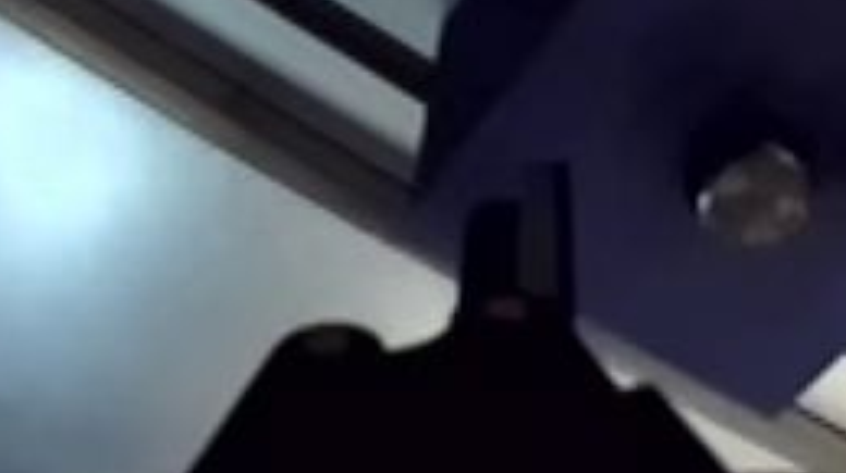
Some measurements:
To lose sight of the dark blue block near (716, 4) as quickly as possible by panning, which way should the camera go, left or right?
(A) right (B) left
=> (B) left
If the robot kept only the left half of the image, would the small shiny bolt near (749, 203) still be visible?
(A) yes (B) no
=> (B) no
